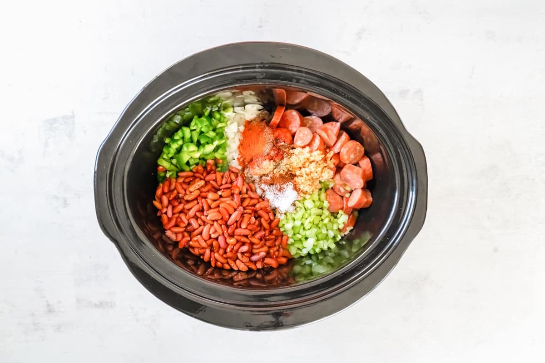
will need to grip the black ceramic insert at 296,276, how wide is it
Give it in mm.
329 millimeters.
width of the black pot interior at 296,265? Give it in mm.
285 millimeters.
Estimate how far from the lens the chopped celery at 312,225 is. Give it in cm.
55 centimeters.
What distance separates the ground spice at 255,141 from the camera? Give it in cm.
54 centimeters.
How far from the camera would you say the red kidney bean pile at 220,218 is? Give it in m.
0.54 meters.
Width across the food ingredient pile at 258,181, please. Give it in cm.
24 centimeters.
